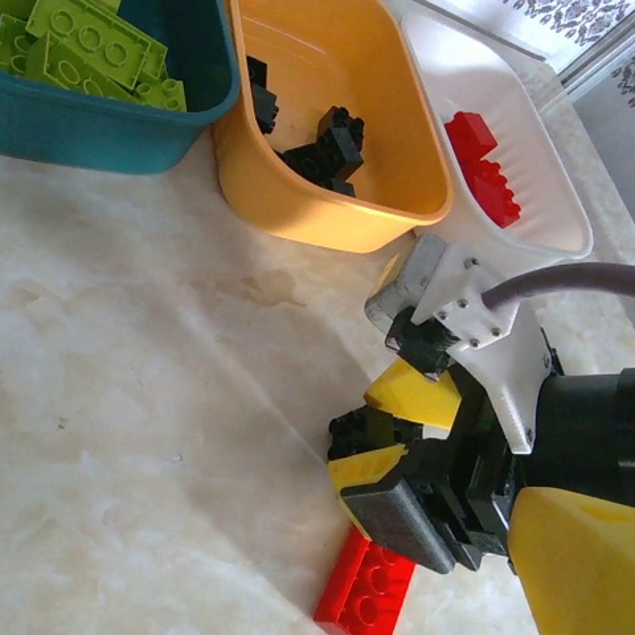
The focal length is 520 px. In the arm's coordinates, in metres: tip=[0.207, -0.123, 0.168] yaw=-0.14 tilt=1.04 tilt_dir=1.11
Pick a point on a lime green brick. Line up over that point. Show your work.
Lime green brick: at (53, 62)
Where the gripper would land: (67, 563)
Error right in the picture ≈ -0.057 m
Error up in the picture ≈ 0.238 m
Picture right, in the arm's axes = (cos(yaw), sin(yaw)) = (cos(-0.14), sin(-0.14)) = (0.990, -0.140)
Picture up, in the arm's axes = (-sin(yaw), cos(yaw)) = (0.140, 0.990)
Move = error right × picture right + error up × picture up = -0.057 × (0.990, -0.140) + 0.238 × (0.140, 0.990) = (-0.023, 0.244) m
Target = tip + move = (0.207, -0.123) + (-0.023, 0.244) = (0.184, 0.121) m
Distance to move = √((-0.023)² + 0.244²) = 0.245 m
Already lined up (within 0.02 m)? 0.245 ≥ 0.02, so no
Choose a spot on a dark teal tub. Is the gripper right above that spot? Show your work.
Dark teal tub: at (21, 118)
Where the gripper would land: (67, 563)
Error right in the picture ≈ -0.063 m
Error up in the picture ≈ 0.189 m
Picture right, in the arm's axes = (cos(yaw), sin(yaw)) = (cos(-0.14), sin(-0.14)) = (0.990, -0.140)
Picture up, in the arm's axes = (-sin(yaw), cos(yaw)) = (0.140, 0.990)
Move = error right × picture right + error up × picture up = -0.063 × (0.990, -0.140) + 0.189 × (0.140, 0.990) = (-0.036, 0.196) m
Target = tip + move = (0.207, -0.123) + (-0.036, 0.196) = (0.171, 0.073) m
Distance to move = √((-0.036)² + 0.196²) = 0.199 m
Lined up (within 0.02 m)? 0.199 ≥ 0.02, so no
